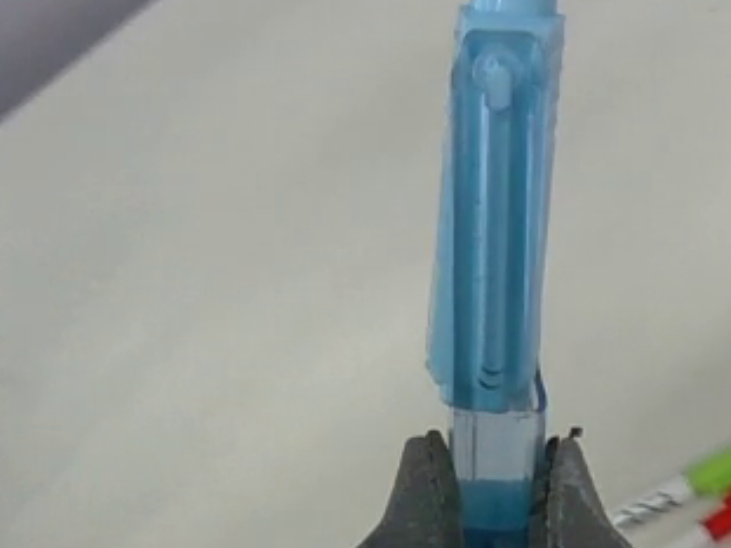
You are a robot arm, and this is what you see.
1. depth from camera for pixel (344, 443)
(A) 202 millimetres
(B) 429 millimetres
(B)
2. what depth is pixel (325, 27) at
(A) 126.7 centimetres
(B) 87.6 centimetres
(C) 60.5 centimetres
(C)
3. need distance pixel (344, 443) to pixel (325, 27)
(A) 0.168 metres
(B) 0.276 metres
(B)
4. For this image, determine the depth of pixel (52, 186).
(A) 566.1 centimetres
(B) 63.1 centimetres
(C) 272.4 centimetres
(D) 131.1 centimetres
(B)
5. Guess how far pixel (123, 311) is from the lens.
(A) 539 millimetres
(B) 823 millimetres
(A)
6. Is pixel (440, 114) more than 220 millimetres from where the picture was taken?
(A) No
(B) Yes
(B)
